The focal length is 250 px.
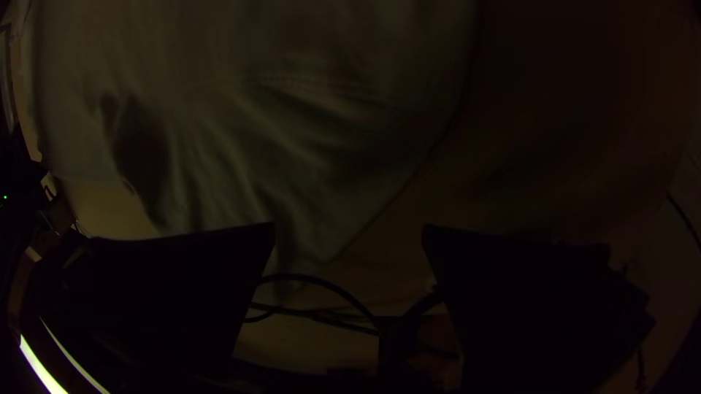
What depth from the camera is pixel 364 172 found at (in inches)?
4.72

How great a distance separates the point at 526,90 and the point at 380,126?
7.0 centimetres

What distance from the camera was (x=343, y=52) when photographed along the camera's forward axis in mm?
91

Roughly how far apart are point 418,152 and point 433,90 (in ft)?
0.099

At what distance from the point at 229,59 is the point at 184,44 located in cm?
2.9

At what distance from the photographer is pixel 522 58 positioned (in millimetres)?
81

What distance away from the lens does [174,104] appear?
0.110 m

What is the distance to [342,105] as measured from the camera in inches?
4.05

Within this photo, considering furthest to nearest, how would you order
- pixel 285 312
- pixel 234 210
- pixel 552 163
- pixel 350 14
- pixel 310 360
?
pixel 310 360, pixel 285 312, pixel 234 210, pixel 552 163, pixel 350 14

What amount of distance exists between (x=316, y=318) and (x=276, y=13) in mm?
259

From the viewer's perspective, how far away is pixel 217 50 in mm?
93

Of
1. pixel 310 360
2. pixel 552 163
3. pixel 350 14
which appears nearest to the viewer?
pixel 350 14

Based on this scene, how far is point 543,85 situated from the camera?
85mm

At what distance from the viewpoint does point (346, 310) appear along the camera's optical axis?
20.4 centimetres

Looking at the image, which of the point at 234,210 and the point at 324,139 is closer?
the point at 324,139

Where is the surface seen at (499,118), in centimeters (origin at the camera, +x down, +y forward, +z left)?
(-2.2, 9.7, -6.8)

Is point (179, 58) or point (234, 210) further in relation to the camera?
point (234, 210)

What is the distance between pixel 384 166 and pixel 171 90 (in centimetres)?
11.9

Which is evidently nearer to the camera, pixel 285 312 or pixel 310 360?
pixel 285 312

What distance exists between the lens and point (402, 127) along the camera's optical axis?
10.5 cm

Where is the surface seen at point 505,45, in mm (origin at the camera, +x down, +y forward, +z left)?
(-50, 80, -64)

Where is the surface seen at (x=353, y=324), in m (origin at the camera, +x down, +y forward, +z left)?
(0.162, 0.220, -0.004)

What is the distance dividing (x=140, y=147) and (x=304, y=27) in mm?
140
